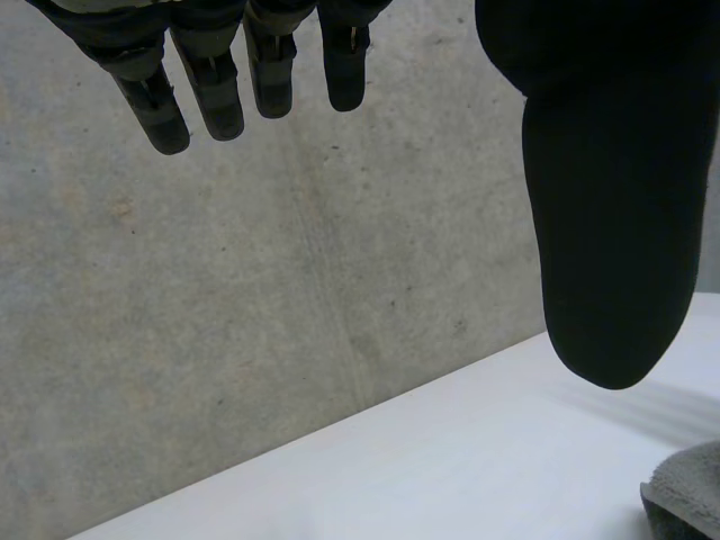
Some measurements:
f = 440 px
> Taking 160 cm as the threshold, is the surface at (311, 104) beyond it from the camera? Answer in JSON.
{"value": false}
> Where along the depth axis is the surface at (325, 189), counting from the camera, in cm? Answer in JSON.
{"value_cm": 70.7}
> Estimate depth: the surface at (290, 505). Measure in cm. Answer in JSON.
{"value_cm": 55.6}
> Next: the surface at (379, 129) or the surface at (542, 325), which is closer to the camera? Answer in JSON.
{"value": "surface at (379, 129)"}
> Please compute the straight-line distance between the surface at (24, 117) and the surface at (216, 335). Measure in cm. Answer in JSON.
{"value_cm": 38.2}
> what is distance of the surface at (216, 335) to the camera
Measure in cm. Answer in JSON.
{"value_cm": 65.7}
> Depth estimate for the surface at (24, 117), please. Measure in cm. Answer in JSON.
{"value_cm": 57.1}
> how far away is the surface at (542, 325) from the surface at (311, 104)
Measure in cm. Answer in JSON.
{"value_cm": 58.9}
